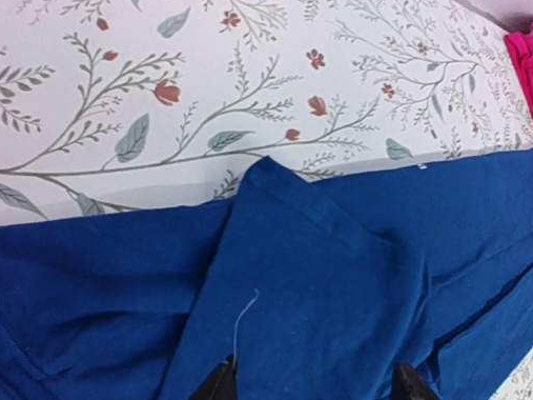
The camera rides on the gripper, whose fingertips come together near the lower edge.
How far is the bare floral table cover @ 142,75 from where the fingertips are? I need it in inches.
~7.2 inches

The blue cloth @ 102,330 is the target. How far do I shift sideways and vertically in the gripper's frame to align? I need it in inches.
left: 4.0 inches; down: 1.2 inches

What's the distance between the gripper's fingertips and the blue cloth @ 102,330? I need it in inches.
~4.4 inches

